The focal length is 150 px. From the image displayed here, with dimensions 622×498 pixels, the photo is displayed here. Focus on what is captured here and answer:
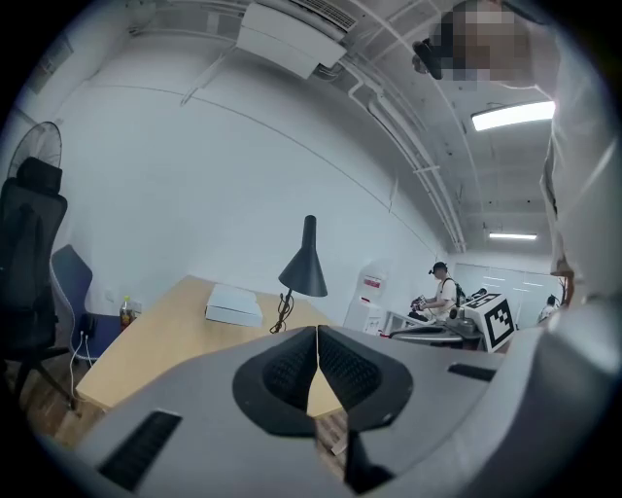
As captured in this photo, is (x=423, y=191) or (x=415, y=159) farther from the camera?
(x=423, y=191)

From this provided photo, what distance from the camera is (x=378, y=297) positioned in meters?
1.482

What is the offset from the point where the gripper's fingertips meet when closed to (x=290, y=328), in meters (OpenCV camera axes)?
(-0.122, 0.337, 0.576)

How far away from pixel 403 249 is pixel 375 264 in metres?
0.922

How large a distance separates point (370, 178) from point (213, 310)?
78.22 inches

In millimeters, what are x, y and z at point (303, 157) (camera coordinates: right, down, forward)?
(-83, -870, 1224)

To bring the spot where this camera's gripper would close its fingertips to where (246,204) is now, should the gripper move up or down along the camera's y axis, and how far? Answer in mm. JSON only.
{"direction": "up", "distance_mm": 404}

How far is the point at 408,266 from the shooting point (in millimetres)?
2253

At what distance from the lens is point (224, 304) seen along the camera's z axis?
1.773 ft

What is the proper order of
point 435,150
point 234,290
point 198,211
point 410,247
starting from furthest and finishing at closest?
1. point 410,247
2. point 435,150
3. point 198,211
4. point 234,290

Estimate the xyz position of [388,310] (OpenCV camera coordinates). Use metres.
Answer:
(1.169, 0.929, 2.038)

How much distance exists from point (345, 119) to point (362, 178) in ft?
2.665

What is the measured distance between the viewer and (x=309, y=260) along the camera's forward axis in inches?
15.99

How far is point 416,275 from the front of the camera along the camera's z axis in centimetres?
246.0

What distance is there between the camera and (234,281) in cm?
102.6

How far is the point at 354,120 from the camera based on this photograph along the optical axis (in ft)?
4.953

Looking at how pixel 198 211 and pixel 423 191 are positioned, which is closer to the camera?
pixel 198 211

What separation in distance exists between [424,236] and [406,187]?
1.111 metres

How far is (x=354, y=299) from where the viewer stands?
161.7cm

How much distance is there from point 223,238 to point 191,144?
2.574 ft

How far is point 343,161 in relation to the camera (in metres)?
1.445

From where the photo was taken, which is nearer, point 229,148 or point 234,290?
point 234,290

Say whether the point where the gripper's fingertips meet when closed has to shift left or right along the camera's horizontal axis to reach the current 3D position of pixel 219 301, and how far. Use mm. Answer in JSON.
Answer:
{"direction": "left", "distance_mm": 413}

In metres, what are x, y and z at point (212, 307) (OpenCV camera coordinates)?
(-0.395, 0.225, 0.492)

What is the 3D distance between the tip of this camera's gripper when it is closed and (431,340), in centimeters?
18.7

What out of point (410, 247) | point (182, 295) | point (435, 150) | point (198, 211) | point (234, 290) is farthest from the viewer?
point (410, 247)

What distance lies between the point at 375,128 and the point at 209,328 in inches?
108.91
